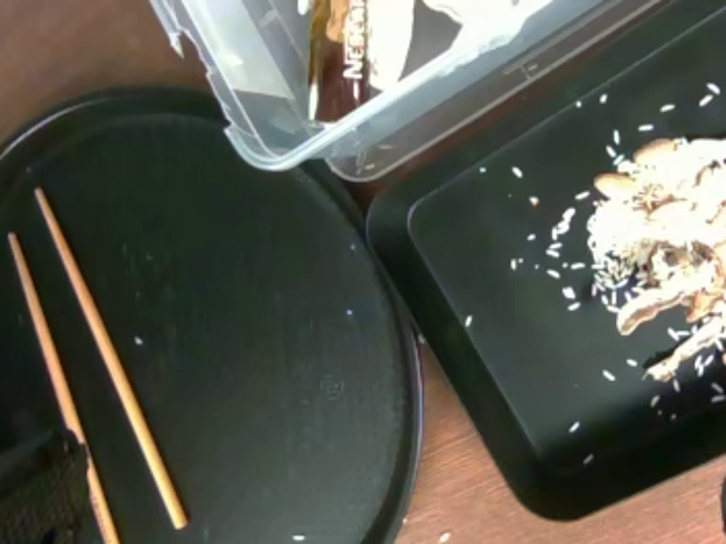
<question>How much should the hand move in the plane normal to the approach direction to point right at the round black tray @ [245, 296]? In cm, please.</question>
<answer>left: 9.7 cm and down: 13.9 cm</answer>
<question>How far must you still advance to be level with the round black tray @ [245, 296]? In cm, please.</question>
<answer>27.8 cm</answer>
